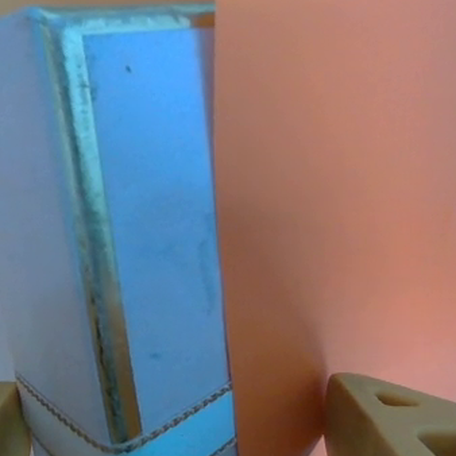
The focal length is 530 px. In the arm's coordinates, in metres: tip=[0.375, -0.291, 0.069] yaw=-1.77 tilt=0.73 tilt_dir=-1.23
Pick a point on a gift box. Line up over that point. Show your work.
Gift box: pixel (146, 198)
Spot straight below the gripper: (171, 400)
Offset right in the picture ≈ -0.019 m
Offset up in the picture ≈ 0.039 m
Picture right, in the arm's axes = (cos(yaw), sin(yaw)) = (cos(-1.77), sin(-1.77)) = (-0.198, -0.980)
Picture up, in the arm's axes = (-sin(yaw), cos(yaw)) = (0.980, -0.198)
Move = offset right × picture right + offset up × picture up = -0.019 × (-0.198, -0.980) + 0.039 × (0.980, -0.198) = (0.042, 0.011) m
Goal = tip + move = (0.375, -0.291) + (0.042, 0.011) = (0.417, -0.280) m
Length of the move = √(0.042² + 0.011²) = 0.043 m
Lined up to begin with (within 0.02 m)? 0.043 ≥ 0.02, so no
